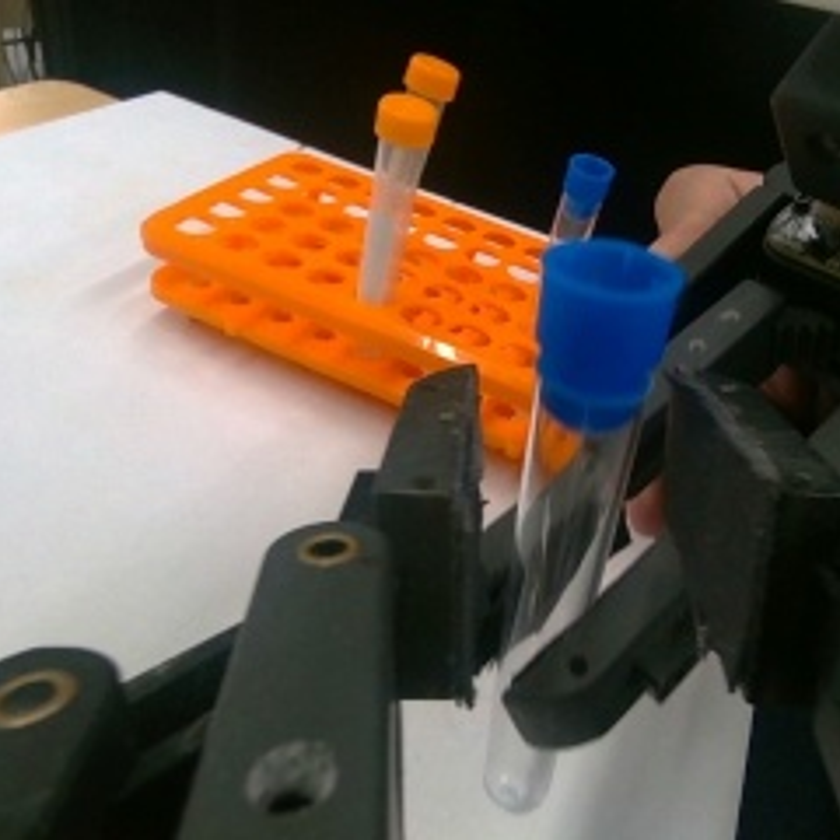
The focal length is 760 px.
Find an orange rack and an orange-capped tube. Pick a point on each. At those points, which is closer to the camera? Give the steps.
Orange rack: at (257, 239), depth: about 33.7 cm
Orange-capped tube: at (407, 120), depth: about 26.0 cm
Compare the depths: 26.0 < 33.7
Closer: orange-capped tube
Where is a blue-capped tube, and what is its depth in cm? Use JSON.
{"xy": [607, 302], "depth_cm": 8.4}
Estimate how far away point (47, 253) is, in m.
0.378
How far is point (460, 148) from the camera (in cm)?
113.1
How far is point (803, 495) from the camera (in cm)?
7.3
